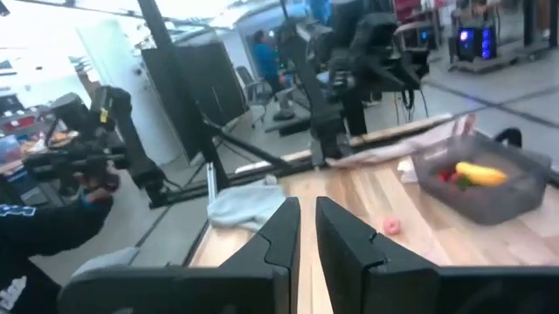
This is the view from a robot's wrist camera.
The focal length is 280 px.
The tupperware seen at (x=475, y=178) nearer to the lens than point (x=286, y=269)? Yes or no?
no
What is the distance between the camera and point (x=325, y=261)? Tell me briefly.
Point (x=325, y=261) sits about 9.3 cm away.
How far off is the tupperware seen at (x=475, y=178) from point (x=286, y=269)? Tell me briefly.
Best guess: 62.2 cm.
